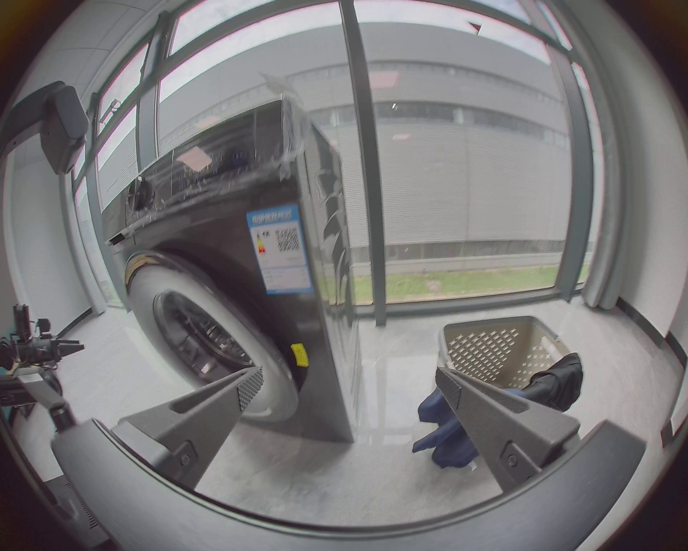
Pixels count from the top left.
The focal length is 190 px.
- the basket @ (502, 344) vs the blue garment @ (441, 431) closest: The blue garment
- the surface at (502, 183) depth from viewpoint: 78.7 centimetres
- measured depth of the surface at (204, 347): 44.9 centimetres
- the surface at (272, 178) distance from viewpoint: 17.5 centimetres
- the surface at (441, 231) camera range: 94.7 centimetres
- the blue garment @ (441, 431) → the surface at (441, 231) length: 92.3 centimetres
